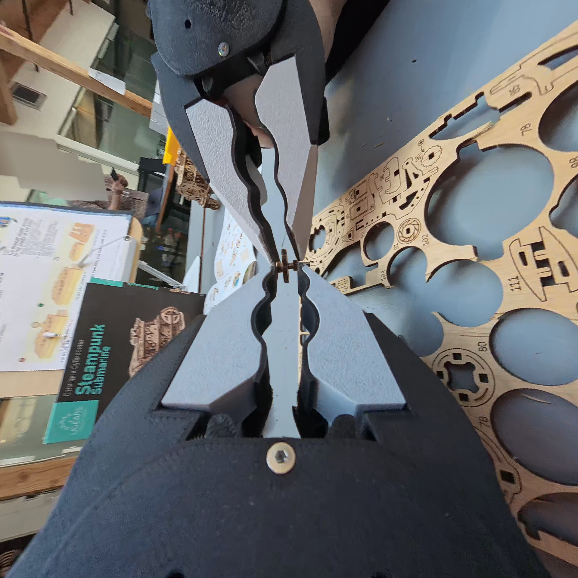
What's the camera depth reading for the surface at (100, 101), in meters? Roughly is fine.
I'd estimate 4.79 metres.
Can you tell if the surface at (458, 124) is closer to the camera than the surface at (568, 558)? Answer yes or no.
No
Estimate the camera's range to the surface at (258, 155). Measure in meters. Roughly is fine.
About 0.17 metres.
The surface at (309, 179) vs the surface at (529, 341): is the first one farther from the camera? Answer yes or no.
Yes
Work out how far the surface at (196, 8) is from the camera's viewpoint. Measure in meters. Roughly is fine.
Approximately 0.12 metres.
